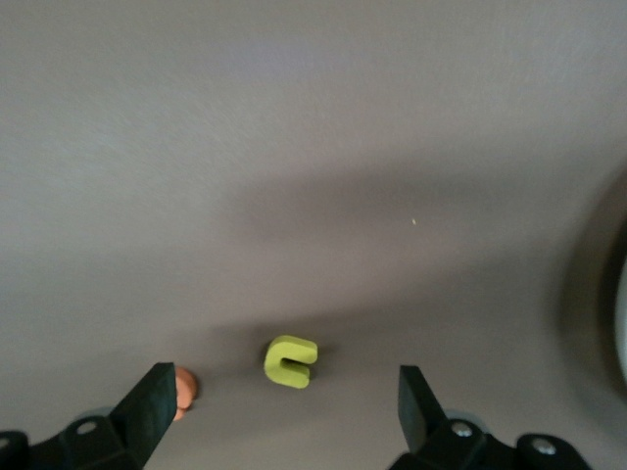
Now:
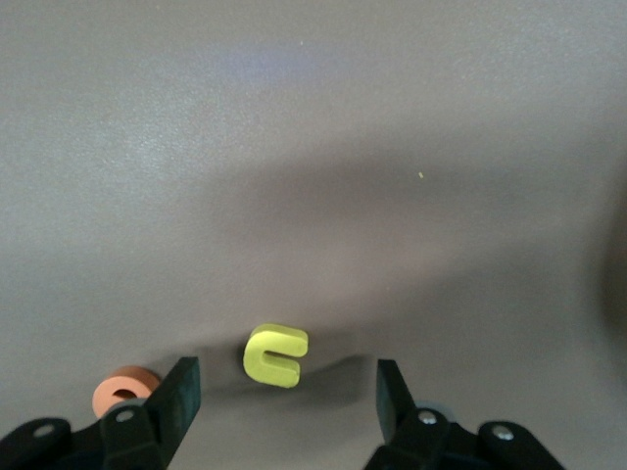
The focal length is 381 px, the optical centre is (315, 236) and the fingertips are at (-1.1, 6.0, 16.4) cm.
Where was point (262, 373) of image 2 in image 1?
[279, 375]
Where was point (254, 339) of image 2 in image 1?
[274, 348]
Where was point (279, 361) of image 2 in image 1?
[294, 366]
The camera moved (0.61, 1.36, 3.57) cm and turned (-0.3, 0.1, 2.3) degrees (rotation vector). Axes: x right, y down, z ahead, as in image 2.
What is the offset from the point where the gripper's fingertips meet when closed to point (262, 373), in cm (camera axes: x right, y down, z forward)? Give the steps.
Same point in image 1: (279, 375)
Lens distortion: small
Corrected for the turn = (279, 375) rotated by (0.3, -0.1, -2.3) degrees = (284, 374)
Disparity in x = 284 - 262 = 22 px
Pixels from centre = 284 - 315 = -31 px
Depth = (focal length · move right - pixels from centre · move ahead) / disparity = (381 · 0.61 - (-31) · 3.57) / 22 = (232.41 - (-110.67)) / 22 = 343.08 / 22 = 15.6 cm
Right of the camera = (x - centre x) · depth / focal length = (262 - 315) · 15.6 / 381 = -2.2 cm
Down from the camera = (y - centre y) · depth / focal length = (373 - 236) · 15.6 / 381 = 5.6 cm
From the fingertips = (right, down, depth) - fingertips = (-2.2, 5.6, 15.6) - (-1.1, 6.0, 16.4) = (-1.1, -0.4, -0.8) cm
Would the fingertips close on that exact spot? yes
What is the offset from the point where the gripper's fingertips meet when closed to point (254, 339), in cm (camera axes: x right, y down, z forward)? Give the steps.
Same point in image 1: (274, 348)
Lens distortion: small
Corrected for the turn = (274, 348) rotated by (0.3, -0.1, -2.3) degrees = (278, 347)
Disparity in x = 278 - 254 = 24 px
Pixels from centre = 278 - 315 = -37 px
Depth = (focal length · move right - pixels from centre · move ahead) / disparity = (381 · 0.61 - (-37) · 3.57) / 24 = (232.41 - (-132.09)) / 24 = 364.5 / 24 = 15.2 cm
Right of the camera = (x - centre x) · depth / focal length = (254 - 315) · 15.2 / 381 = -2.4 cm
Down from the camera = (y - centre y) · depth / focal length = (339 - 236) · 15.2 / 381 = 4.1 cm
From the fingertips = (right, down, depth) - fingertips = (-2.4, 4.1, 15.2) - (-1.1, 6.0, 16.4) = (-1.3, -1.9, -1.2) cm
Would the fingertips close on that exact spot? no
